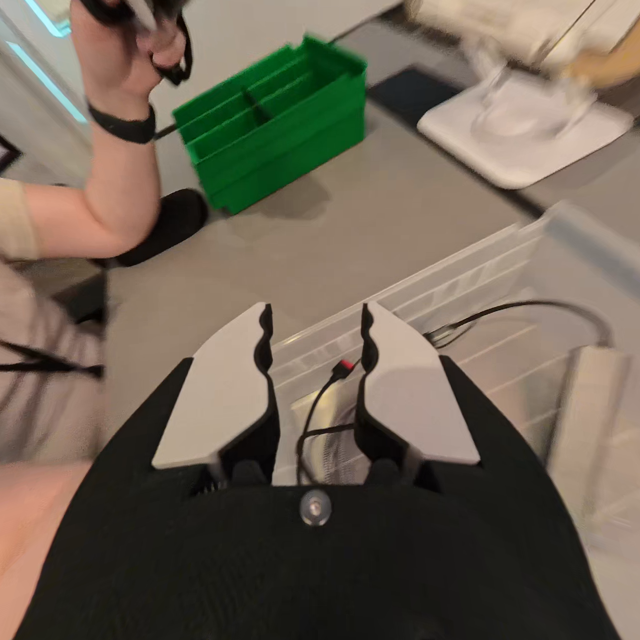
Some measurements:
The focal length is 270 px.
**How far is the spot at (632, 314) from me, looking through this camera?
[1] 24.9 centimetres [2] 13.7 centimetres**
1

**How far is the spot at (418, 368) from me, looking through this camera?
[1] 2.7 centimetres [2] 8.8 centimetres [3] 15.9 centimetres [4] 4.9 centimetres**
2

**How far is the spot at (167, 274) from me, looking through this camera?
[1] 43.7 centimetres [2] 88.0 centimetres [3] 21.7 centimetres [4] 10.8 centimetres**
1

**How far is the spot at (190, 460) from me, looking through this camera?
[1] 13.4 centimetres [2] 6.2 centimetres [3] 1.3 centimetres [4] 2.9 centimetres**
2

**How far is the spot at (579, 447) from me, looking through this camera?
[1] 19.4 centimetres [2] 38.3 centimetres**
1

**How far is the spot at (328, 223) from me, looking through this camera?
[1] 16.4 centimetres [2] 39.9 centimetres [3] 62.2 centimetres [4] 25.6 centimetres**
2

